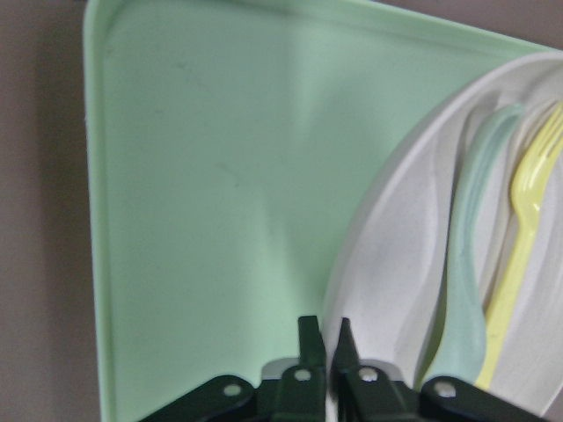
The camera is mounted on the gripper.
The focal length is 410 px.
- I want the one farther from the camera, the point at <123, 98> or the point at <391, 381>.
- Farther: the point at <123, 98>
- Estimate the distance from the camera to the point at <502, 209>.
- 0.210 m, roughly.
- Distance from camera to the point at <456, 107>: does it exceed 0.075 m? Write 1 for yes and 0 for no.
- 1
- What's the as-the-crow-flies distance from the point at <502, 209> to the point at <517, 165>?
- Straight line: 0.023 m.
- From the point at <236, 266>, how far is the point at <467, 253>?
- About 0.117 m, straight-line.
- Work out how far the point at <517, 165> is from the camera's viewpoint.
- Estimated at 0.206 m.
